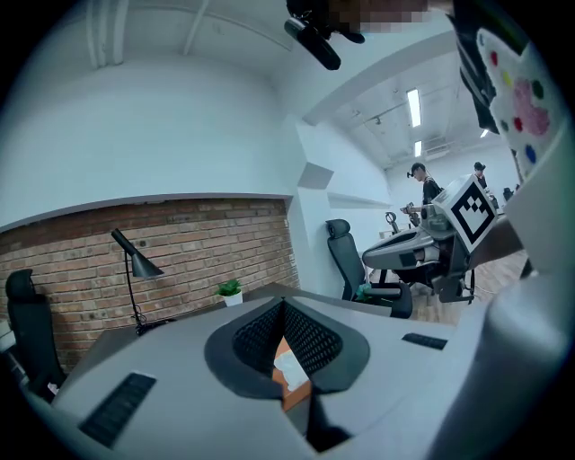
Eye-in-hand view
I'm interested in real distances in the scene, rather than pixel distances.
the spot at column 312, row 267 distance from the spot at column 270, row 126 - 136.9 cm.
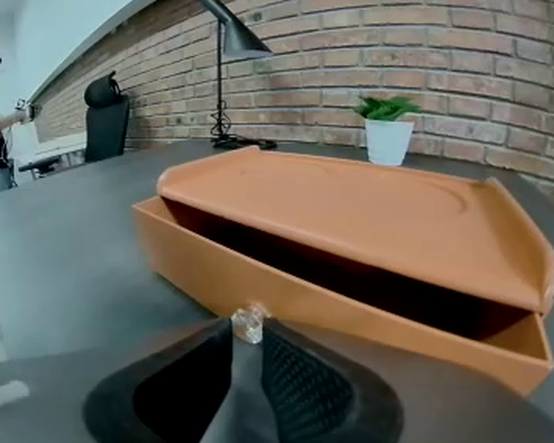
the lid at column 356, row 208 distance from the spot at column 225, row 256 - 8.1 cm.
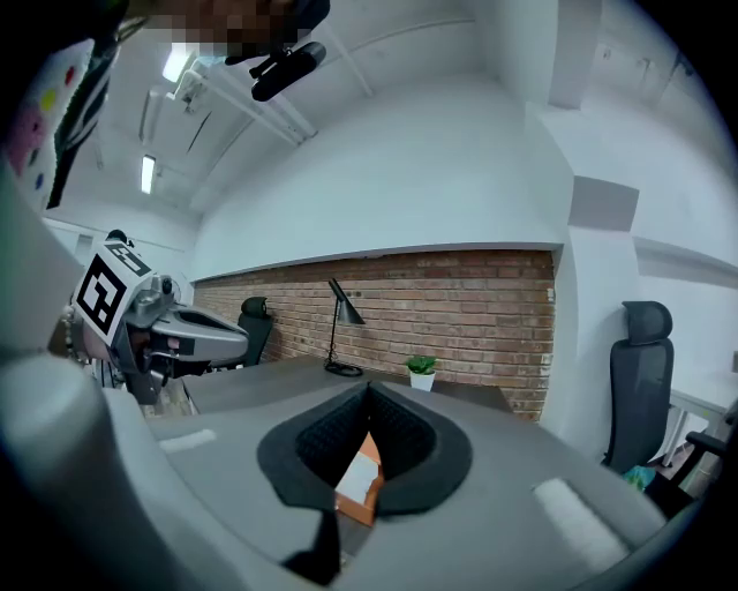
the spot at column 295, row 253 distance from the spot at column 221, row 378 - 94.1 cm.
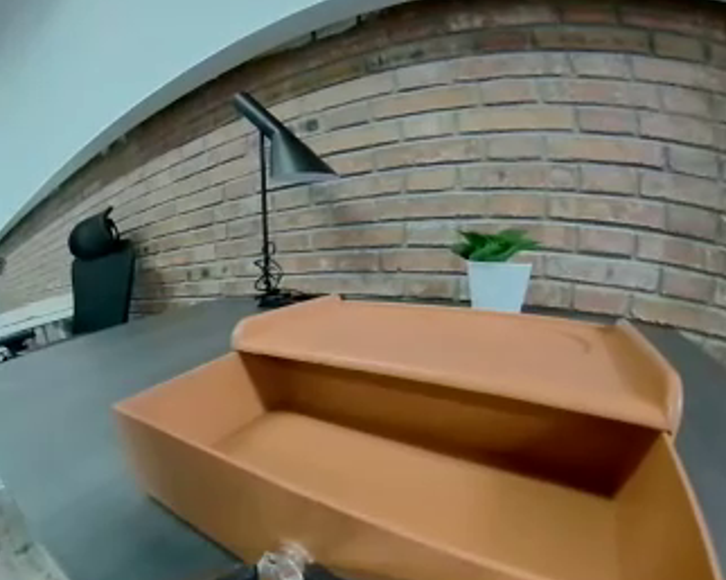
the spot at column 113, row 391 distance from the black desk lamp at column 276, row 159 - 61.4 cm.
